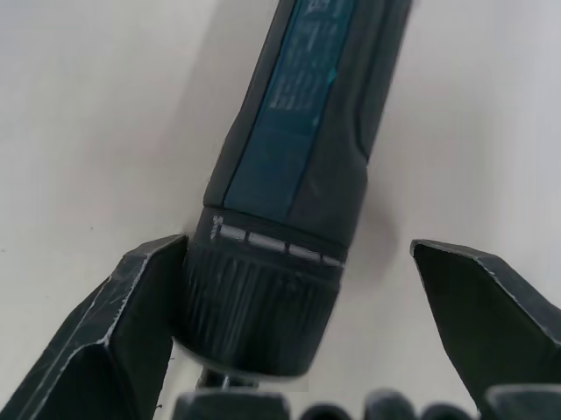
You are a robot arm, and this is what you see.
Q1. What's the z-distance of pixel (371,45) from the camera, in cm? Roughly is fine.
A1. 9 cm

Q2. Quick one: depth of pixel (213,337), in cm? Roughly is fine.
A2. 7 cm

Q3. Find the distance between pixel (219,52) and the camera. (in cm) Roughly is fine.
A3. 11 cm

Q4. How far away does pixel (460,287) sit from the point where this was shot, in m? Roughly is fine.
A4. 0.08 m

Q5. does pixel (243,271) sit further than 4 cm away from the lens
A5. yes

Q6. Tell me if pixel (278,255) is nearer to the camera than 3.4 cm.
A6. no

